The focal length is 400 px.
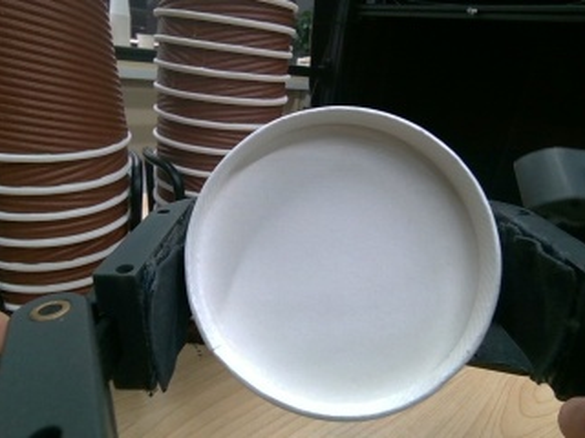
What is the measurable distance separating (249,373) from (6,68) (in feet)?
0.571

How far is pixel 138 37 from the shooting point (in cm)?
162.9

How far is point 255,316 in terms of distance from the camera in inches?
3.54

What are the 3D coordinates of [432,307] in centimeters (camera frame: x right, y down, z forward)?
(3.1, 1.9, 8.7)

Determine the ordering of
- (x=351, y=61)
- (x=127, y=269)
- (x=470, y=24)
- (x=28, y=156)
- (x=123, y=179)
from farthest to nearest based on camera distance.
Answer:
(x=351, y=61), (x=470, y=24), (x=123, y=179), (x=28, y=156), (x=127, y=269)

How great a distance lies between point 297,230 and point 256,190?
0.53 inches

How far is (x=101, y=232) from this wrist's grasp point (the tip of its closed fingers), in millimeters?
156

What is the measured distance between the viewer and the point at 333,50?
1.597 m

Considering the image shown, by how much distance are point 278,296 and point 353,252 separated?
0.020m

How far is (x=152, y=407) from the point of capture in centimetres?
23.5

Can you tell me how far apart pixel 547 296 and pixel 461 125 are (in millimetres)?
1310

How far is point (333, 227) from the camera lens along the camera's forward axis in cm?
9.2

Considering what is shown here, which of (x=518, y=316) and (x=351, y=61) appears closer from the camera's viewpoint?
(x=518, y=316)

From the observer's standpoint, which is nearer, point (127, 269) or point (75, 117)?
point (127, 269)

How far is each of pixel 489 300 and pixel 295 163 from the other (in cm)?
5.1

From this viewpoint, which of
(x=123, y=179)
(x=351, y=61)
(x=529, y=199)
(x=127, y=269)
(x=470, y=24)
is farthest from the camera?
(x=351, y=61)

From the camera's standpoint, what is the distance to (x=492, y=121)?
3.868ft

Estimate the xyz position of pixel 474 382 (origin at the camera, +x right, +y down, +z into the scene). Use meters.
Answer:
(0.131, 0.118, 0.282)

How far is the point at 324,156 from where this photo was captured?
92 millimetres

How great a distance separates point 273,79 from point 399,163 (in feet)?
0.564

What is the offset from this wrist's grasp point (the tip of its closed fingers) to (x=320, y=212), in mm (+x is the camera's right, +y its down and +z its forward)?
(-4, -9, -21)

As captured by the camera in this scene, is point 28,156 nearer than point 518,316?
No

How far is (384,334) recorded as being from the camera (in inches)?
3.42

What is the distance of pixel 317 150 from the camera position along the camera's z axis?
3.60 inches

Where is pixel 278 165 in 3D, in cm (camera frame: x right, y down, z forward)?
(-0.3, -1.3, 9.3)

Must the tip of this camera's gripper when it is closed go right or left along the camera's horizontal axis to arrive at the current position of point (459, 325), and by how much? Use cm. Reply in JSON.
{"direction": "right", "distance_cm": 2.5}

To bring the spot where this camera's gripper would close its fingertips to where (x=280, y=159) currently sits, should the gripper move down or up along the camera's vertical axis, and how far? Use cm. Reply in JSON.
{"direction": "up", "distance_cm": 2.1}
